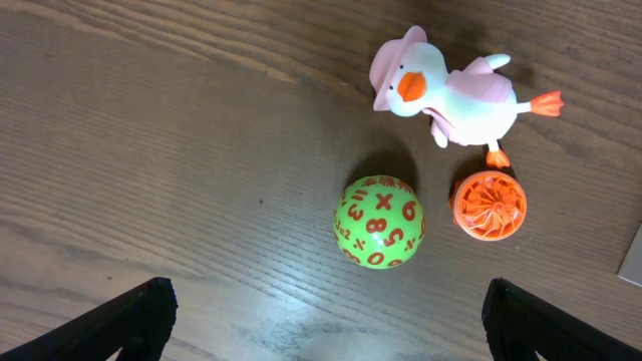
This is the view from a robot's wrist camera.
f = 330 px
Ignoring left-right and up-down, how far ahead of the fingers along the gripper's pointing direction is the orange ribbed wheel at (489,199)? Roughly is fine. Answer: Close to 5 in.
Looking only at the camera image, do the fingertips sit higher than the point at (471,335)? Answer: Yes.
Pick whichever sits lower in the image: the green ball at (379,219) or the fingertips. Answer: The fingertips are lower in the image.
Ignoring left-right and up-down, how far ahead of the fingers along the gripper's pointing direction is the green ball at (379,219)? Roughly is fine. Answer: Close to 4 in.
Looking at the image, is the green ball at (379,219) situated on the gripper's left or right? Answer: I'm going with right.
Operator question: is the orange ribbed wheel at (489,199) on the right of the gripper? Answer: yes
